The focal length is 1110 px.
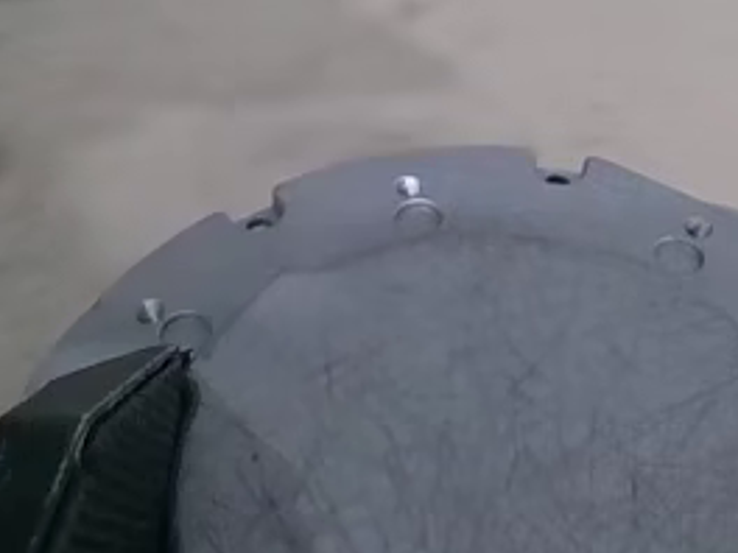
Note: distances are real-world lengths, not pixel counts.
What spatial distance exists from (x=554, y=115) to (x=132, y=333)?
9.1cm

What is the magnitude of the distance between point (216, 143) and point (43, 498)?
0.359 feet

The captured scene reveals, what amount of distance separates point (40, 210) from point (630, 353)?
9.8cm

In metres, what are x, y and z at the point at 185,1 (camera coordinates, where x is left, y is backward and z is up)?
(0.033, -0.201, 0.050)

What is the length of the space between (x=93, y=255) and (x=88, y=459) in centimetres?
8.5

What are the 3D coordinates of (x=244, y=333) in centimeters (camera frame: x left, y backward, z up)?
(1.2, -10.7, -0.6)

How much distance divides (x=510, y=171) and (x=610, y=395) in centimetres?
3.7

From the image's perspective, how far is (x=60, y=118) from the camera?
180mm

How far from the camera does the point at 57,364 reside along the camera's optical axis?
113 millimetres

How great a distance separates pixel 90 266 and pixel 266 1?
0.07 m

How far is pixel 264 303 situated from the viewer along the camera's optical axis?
0.361 ft

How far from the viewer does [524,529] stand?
0.297ft

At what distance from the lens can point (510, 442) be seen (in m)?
0.10

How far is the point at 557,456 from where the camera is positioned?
0.10m

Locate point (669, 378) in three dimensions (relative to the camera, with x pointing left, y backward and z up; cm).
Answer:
(-2.8, -10.1, -0.9)

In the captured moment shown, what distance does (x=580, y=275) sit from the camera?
4.34 inches

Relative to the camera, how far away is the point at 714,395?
3.91 inches

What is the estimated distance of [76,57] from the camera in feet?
0.62
